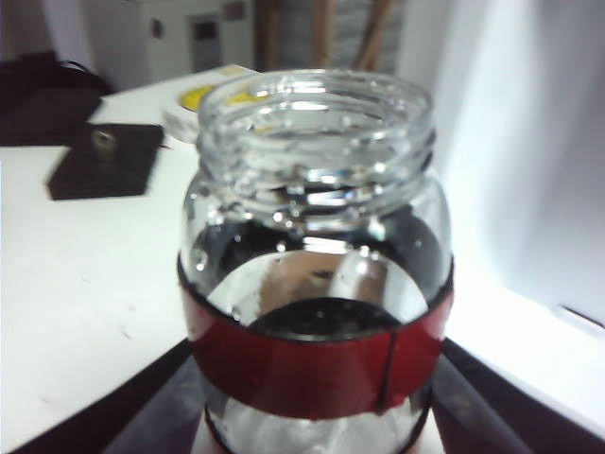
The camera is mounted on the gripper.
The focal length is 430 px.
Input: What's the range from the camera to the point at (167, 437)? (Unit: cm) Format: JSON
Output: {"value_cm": 8.3}
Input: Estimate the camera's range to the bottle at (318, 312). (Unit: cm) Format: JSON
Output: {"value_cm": 7.5}
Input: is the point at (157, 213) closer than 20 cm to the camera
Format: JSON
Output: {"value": false}
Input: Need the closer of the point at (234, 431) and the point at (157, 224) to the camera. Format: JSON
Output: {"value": "point at (234, 431)"}
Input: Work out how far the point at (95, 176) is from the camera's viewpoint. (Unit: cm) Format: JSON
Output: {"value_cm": 31.5}
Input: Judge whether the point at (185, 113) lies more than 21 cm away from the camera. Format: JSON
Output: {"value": true}
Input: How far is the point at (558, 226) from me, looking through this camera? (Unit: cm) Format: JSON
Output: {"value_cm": 18.3}
